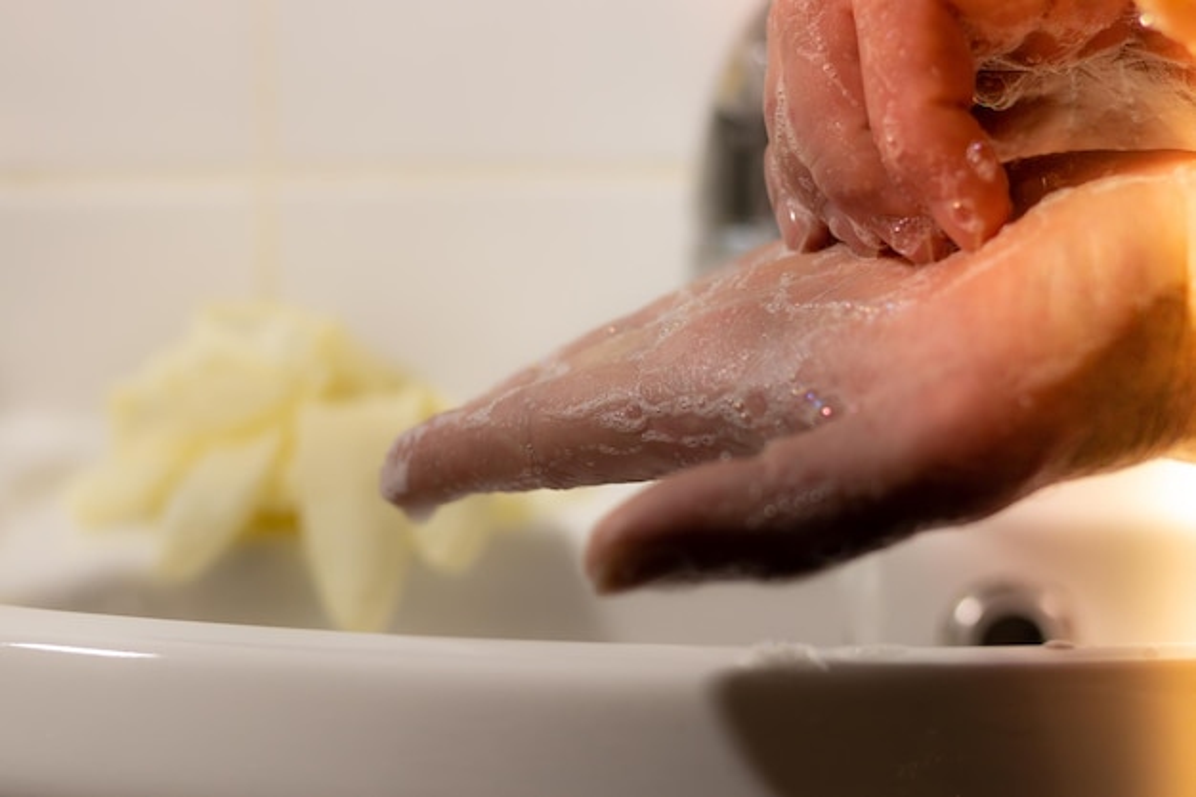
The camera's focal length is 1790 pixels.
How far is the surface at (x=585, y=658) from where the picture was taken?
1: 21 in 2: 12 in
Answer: 2
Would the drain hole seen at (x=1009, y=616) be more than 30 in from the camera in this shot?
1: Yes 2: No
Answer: 2
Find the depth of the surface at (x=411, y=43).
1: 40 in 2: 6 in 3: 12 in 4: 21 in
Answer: 4
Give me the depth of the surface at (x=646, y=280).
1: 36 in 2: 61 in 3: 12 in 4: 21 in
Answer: 4
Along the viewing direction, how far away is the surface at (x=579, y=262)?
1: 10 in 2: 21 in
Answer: 2
